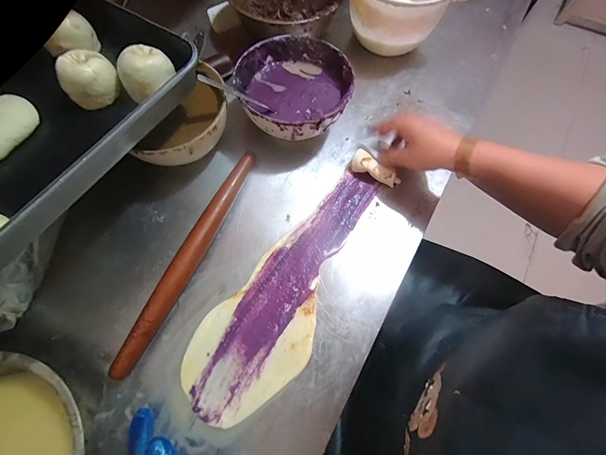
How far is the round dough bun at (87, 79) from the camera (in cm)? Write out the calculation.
Opposite edges: (57, 79), (118, 79)
Actual span ≈ 7.7 cm
Span in pixels = 118 - 57 = 61 px
Focal length ≈ 290 px
Distance from the camera = focal length * actual span / span in pixels = 290 * 7.7 / 61 = 36.6 cm
